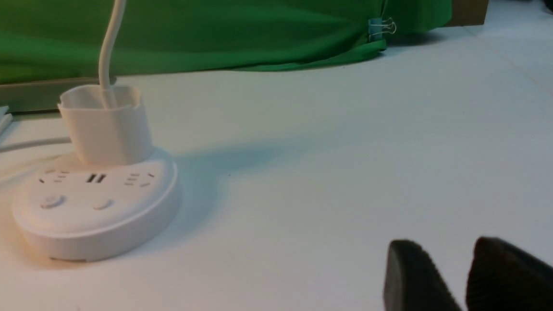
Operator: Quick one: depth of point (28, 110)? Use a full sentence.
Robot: Point (28, 110) is at a depth of 53.9cm.
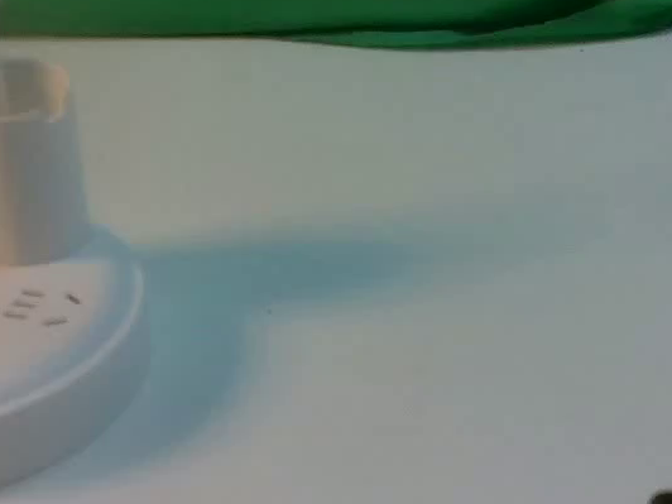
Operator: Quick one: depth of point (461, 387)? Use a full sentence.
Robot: Point (461, 387) is at a depth of 38.1cm.
